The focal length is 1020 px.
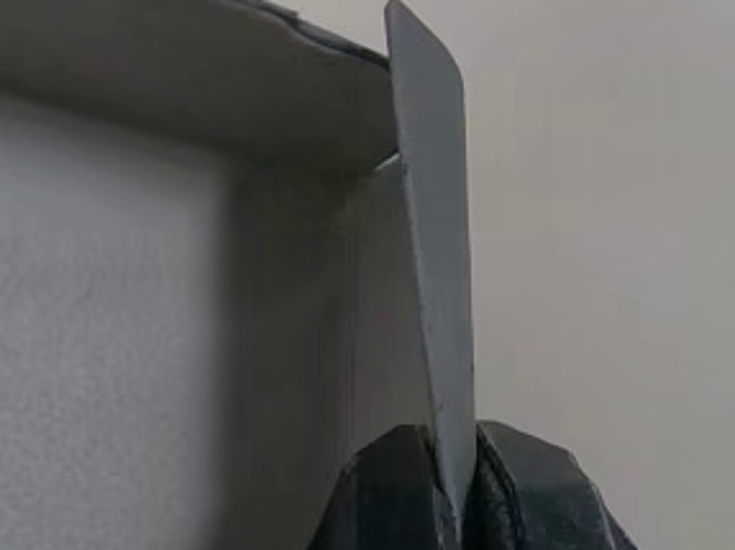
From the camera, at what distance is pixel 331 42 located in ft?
0.377

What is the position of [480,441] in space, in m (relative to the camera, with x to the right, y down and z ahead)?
(0.009, 0.014, 0.084)

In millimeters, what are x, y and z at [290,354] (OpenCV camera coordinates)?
(-9, 10, 118)

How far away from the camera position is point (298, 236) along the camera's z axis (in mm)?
128

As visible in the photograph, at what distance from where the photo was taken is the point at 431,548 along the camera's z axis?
0.229ft

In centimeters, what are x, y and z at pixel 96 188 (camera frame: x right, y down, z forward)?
(-3.2, -1.0, 12.2)

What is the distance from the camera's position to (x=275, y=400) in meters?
0.114

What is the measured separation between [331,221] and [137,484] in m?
0.044

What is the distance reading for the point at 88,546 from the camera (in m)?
0.096

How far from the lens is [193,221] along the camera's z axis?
0.124 meters

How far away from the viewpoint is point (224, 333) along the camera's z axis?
4.62 inches

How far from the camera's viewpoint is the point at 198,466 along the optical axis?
0.106 meters

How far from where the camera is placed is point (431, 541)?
0.070 meters

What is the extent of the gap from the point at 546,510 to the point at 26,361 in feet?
0.198

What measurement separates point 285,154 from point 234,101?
0.011 meters
